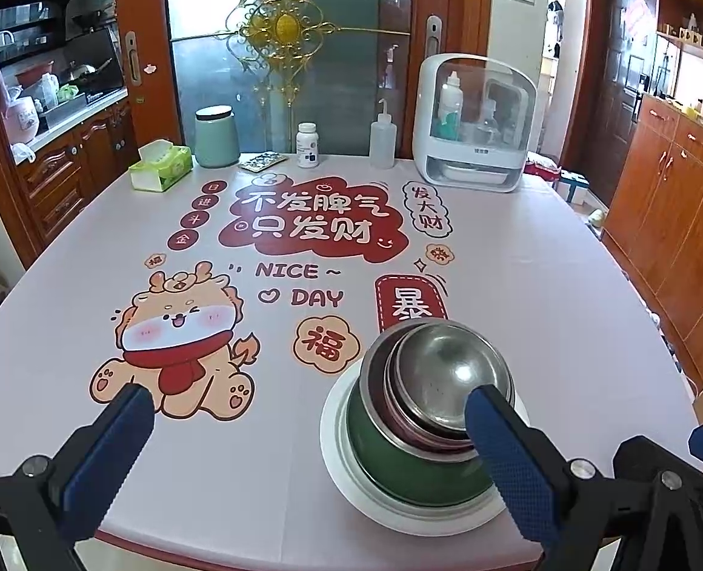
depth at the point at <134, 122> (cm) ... 84.3
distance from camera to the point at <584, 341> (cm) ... 47.6
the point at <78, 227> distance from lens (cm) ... 61.4
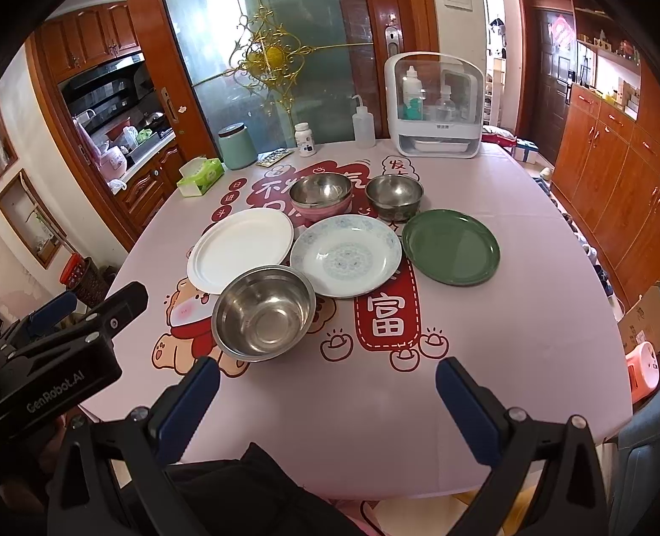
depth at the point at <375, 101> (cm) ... 69.1
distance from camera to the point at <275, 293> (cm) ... 39.3
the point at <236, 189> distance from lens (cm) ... 67.2
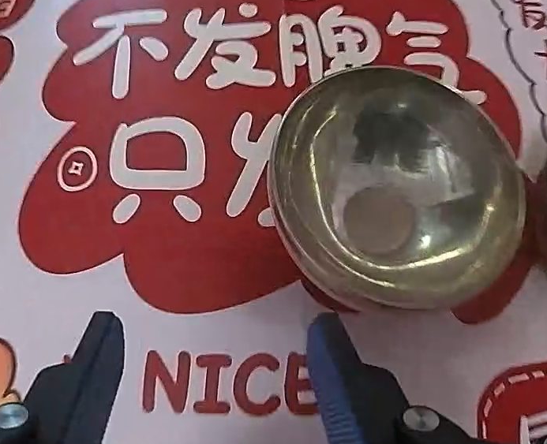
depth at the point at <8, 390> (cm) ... 22.2
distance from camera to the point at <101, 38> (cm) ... 31.2
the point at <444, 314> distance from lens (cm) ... 25.2
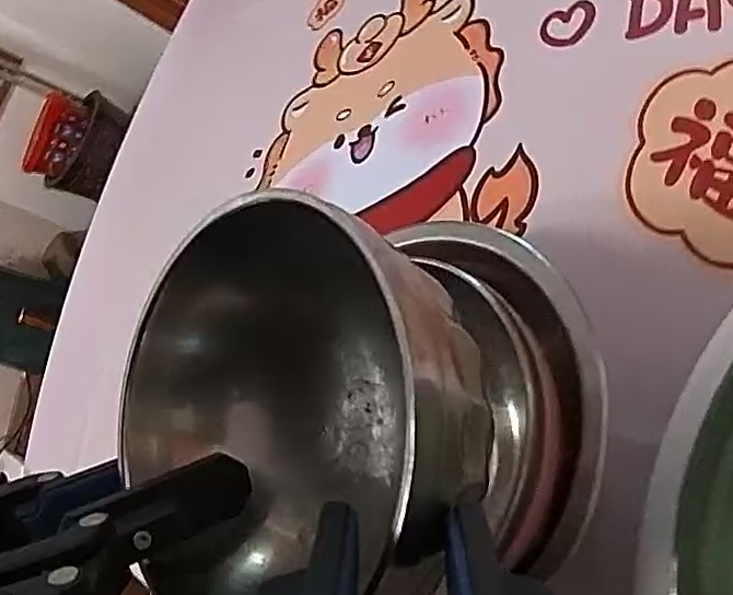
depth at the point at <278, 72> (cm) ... 46.3
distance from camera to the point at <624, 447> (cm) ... 21.2
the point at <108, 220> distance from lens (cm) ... 59.1
